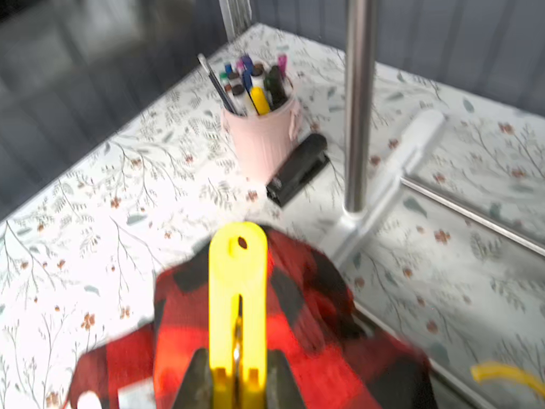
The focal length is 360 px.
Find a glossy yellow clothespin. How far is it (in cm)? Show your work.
Pixel: (224, 286)
Edges: (209, 357), (267, 358)
Apparent span = sqrt((267 - 209)**2 + (358 - 357)**2) = 58 px
Physical span ~ 1.3 cm
Depth = focal length * physical span / apparent span = 360 * 1.3 / 58 = 8.1 cm
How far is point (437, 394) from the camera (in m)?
0.320
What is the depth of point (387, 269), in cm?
39.8
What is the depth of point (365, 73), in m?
0.263
